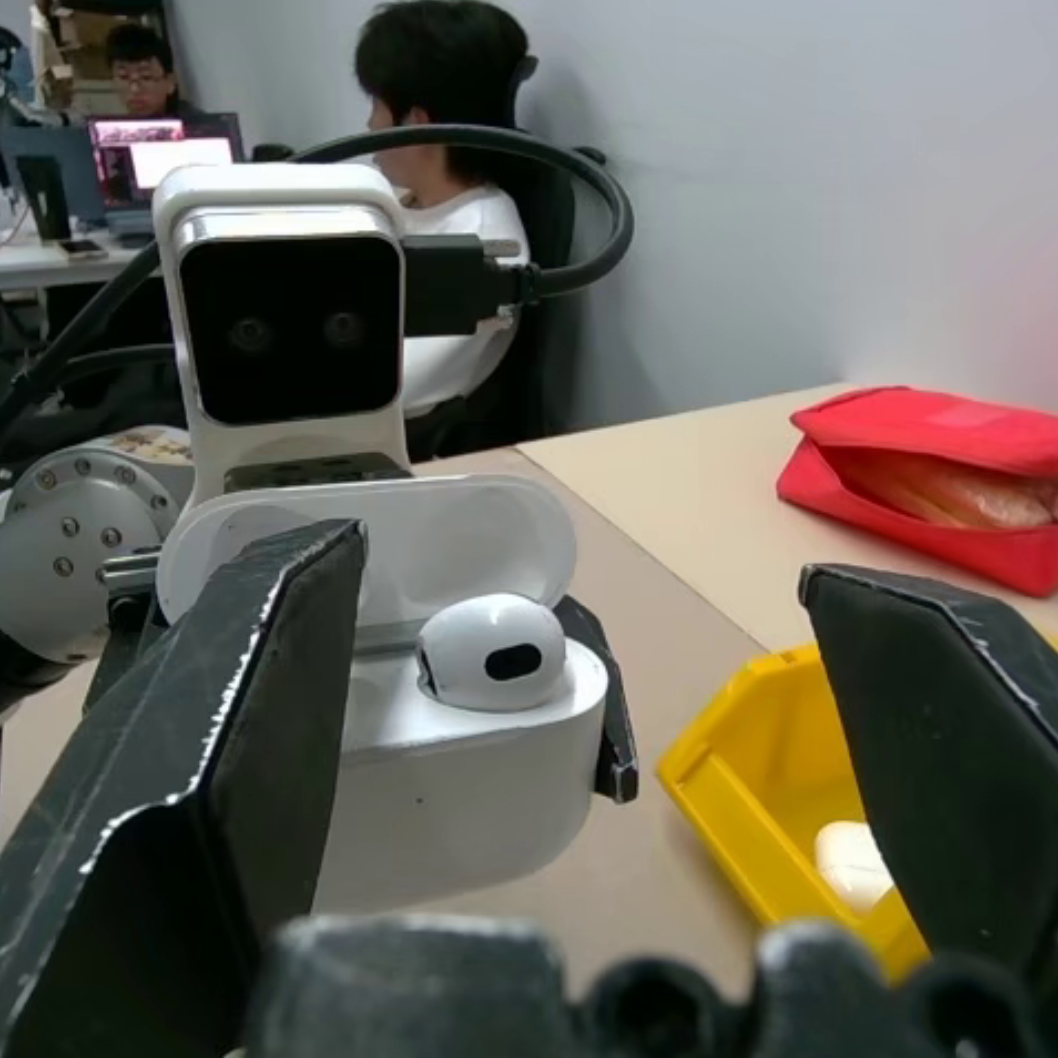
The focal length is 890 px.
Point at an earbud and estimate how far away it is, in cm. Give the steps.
Pixel: (493, 648)
Opposite edges: (418, 653), (564, 653)
Size in the image = 564 − 418 = 146 px
True size ≈ 2.0 cm
Distance = focal length × true size ÷ size in the image = 890 × 2.0 ÷ 146 = 12.2 cm
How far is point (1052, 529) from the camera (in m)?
0.587
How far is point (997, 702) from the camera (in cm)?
6.6
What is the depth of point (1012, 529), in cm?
59.1
